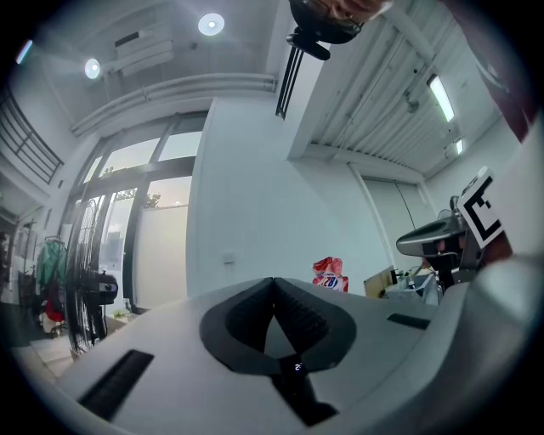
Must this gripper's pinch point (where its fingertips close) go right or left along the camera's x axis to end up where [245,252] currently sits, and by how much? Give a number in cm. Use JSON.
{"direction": "left", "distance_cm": 25.3}

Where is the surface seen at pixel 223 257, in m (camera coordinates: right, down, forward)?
(-0.433, 0.378, 1.098)

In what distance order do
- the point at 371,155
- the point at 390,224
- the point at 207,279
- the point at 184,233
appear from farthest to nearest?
the point at 371,155, the point at 390,224, the point at 184,233, the point at 207,279

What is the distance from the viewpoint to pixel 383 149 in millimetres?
2098

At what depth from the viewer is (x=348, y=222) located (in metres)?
1.536

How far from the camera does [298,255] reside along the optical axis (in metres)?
1.233

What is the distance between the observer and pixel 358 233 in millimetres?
1504

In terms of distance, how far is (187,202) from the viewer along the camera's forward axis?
158.8 centimetres

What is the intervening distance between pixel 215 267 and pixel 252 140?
5.859 feet

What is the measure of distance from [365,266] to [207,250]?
5.890 ft

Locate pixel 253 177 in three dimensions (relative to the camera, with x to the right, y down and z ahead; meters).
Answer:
(-0.216, -0.452, 1.502)

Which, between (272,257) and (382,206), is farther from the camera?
(382,206)

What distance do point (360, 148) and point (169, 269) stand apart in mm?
3624

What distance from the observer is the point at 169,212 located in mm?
1478

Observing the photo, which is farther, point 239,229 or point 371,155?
point 371,155

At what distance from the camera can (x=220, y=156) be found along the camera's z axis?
1558mm

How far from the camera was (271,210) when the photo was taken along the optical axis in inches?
54.02

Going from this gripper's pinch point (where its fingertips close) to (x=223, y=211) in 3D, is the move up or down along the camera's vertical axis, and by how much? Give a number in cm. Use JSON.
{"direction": "up", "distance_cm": 8.9}

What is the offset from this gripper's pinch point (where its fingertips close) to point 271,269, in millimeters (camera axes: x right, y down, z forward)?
(-9, 449, 1021)

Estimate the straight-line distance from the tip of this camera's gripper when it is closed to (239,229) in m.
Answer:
1.164

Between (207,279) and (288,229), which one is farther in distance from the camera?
(288,229)

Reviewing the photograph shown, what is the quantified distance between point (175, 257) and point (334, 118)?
9.168 ft

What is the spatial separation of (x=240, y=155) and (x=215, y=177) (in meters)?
0.470

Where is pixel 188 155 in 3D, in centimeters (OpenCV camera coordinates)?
(-144.9, -105.4, 188.6)

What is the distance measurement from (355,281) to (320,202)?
3.419ft

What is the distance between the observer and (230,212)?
1278mm

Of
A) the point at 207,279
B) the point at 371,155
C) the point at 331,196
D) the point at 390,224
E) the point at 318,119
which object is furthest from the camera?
the point at 371,155
